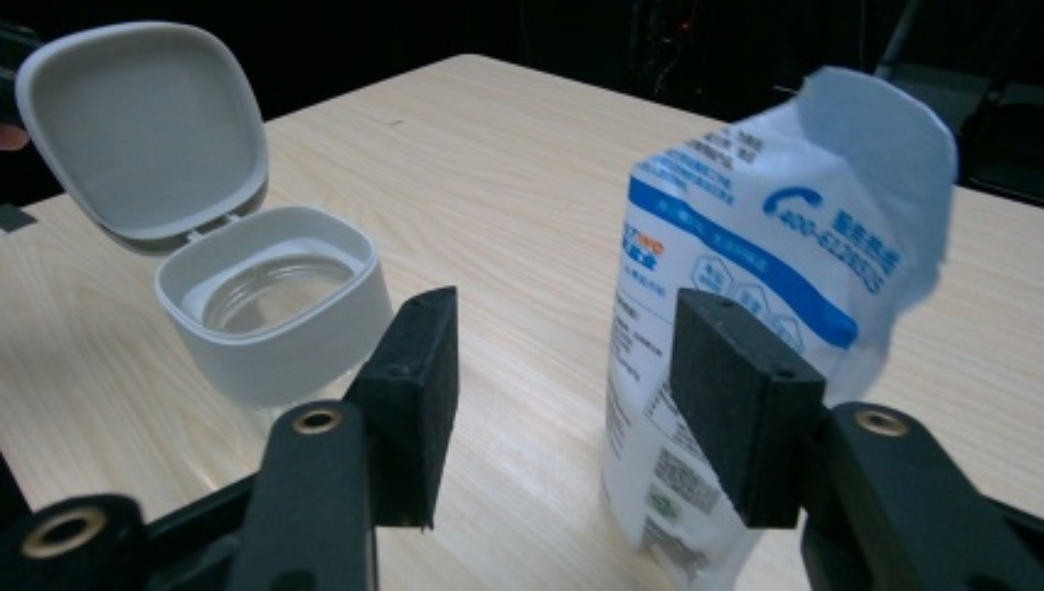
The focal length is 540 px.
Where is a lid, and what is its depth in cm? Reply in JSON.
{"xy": [139, 109], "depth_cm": 19.7}
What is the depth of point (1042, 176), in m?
0.865
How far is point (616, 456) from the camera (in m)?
0.196
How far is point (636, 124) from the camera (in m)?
0.548
